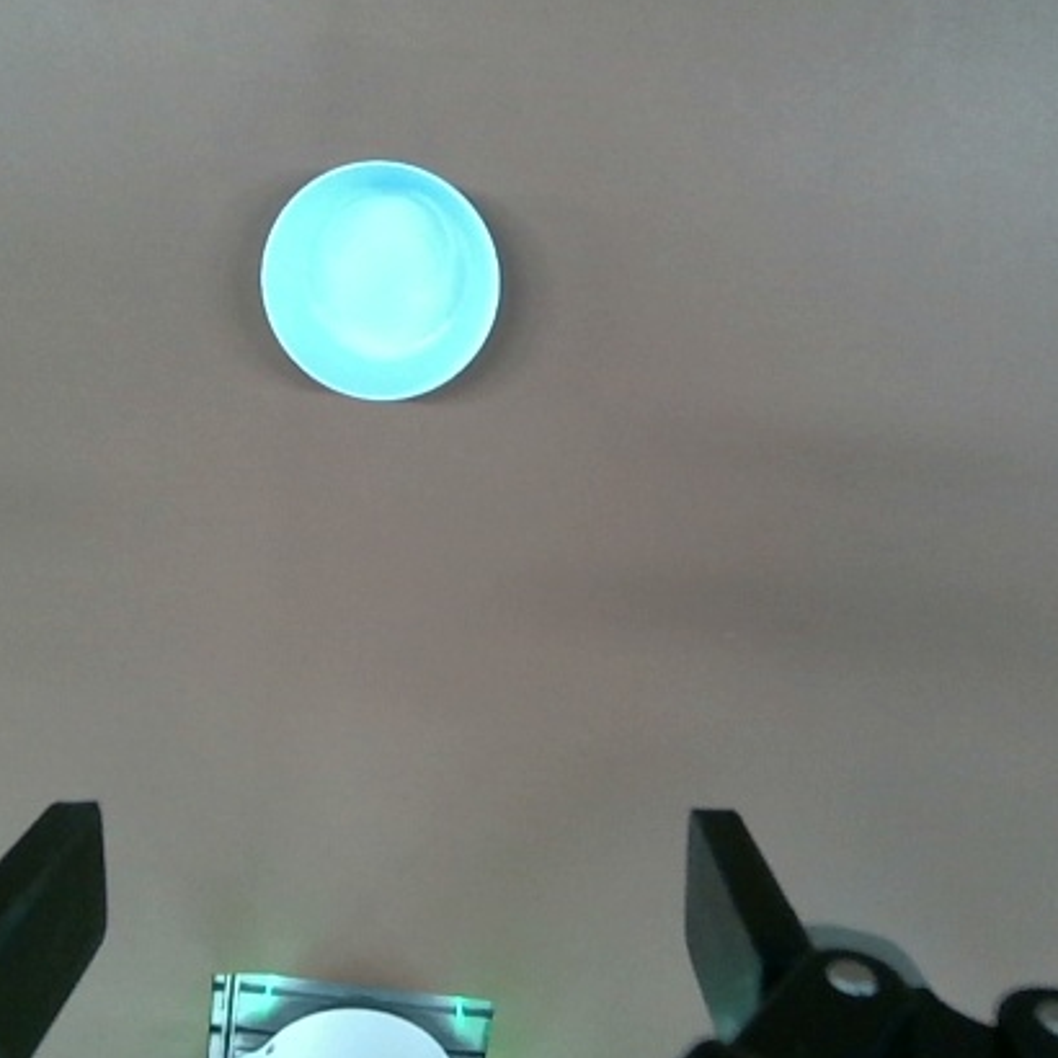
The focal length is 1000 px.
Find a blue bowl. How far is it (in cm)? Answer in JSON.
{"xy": [380, 264], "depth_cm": 53.9}
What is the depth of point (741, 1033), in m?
0.095
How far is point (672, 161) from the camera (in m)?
0.526
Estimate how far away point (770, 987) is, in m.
0.112
